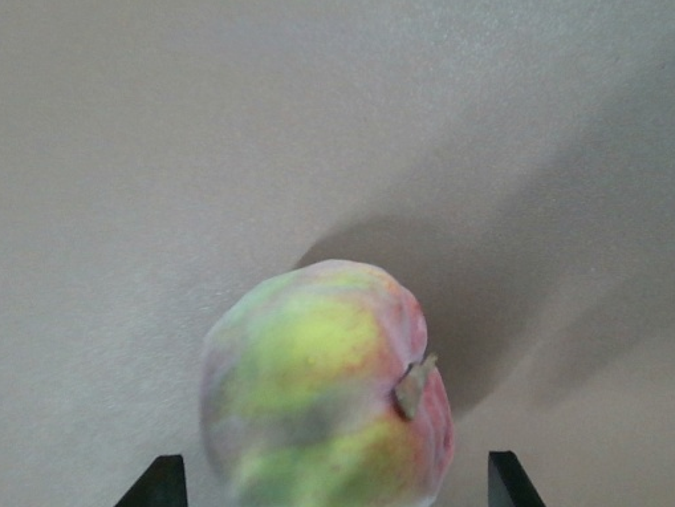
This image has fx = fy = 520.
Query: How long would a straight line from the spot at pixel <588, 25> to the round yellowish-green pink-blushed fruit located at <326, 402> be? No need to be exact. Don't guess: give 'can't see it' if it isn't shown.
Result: 135 mm.
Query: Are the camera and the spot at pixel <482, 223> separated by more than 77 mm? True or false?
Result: True.
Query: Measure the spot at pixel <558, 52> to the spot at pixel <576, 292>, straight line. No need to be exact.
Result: 76 mm.
